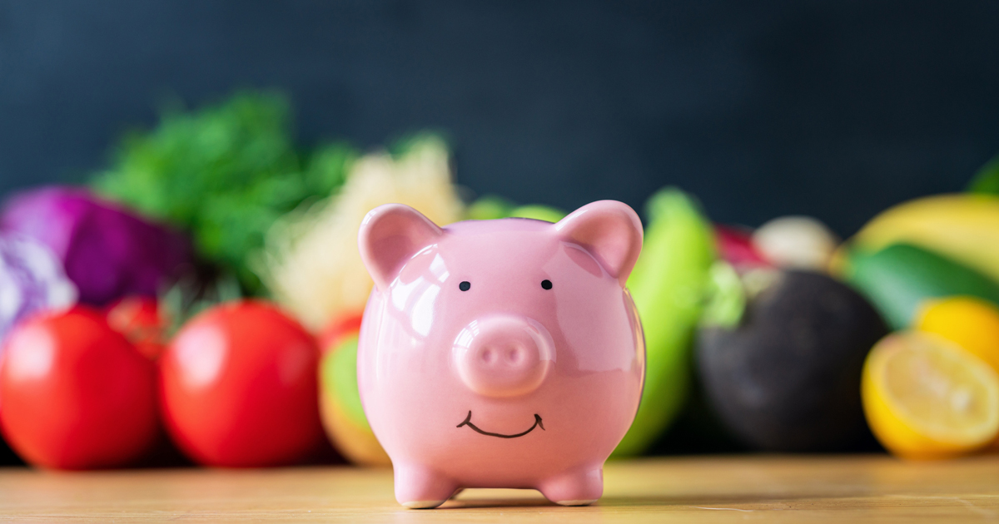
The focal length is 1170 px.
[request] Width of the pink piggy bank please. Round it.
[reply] Around 9cm
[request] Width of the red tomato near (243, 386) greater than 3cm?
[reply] Yep
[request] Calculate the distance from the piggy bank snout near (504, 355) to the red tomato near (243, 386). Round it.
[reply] Around 20cm
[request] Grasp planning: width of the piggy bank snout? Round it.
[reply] Around 3cm
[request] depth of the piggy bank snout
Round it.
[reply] Around 36cm
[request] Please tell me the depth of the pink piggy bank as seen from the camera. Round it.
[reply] Around 36cm
